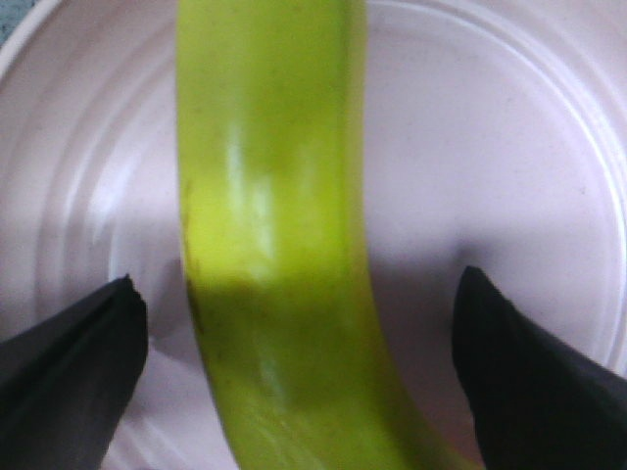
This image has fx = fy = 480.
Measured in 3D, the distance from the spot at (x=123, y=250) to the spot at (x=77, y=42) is 5 centimeters.
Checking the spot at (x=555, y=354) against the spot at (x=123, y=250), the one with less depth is the spot at (x=555, y=354).
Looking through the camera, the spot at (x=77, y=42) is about 11 centimeters away.
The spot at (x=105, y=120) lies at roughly 12 centimeters from the camera.
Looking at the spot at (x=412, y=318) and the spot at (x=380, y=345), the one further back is the spot at (x=412, y=318).
